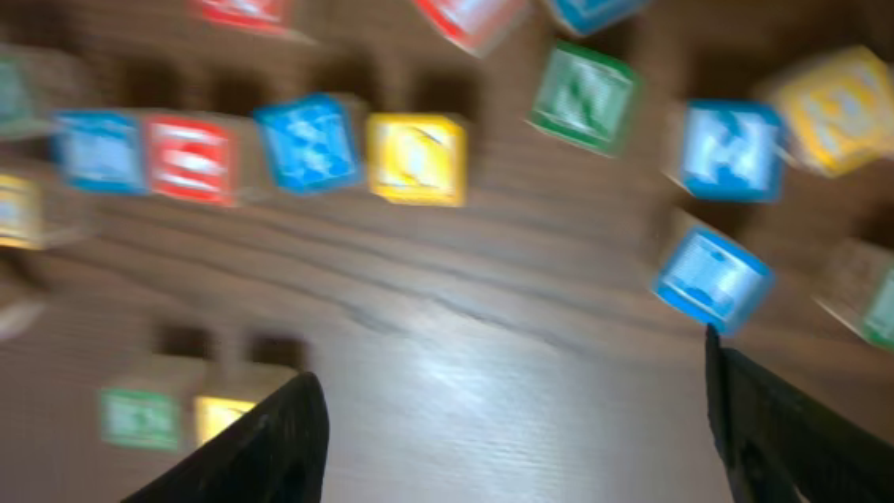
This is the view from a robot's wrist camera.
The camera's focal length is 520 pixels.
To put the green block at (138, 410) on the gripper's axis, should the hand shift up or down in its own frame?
down
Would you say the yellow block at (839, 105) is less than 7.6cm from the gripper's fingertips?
no
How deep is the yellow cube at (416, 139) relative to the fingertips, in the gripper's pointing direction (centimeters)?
around 10.5cm
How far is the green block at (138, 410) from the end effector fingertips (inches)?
around 8.2in
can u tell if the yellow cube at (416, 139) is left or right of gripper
left
